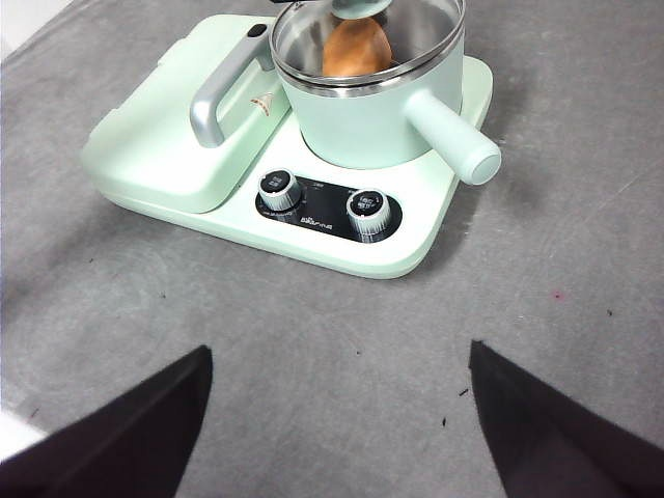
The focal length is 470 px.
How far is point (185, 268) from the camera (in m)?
0.460
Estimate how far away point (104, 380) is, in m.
0.409
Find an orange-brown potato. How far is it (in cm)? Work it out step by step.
Location: (358, 49)
Opposite edges: (323, 50), (390, 44)
Size in pixels = √((390 - 323)² + (50 - 44)²) = 67 px
Actual size ≈ 5.4 cm
Distance = focal length · actual size / size in pixels = 470 · 5.4 / 67 = 37.9 cm
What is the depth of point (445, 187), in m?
0.381
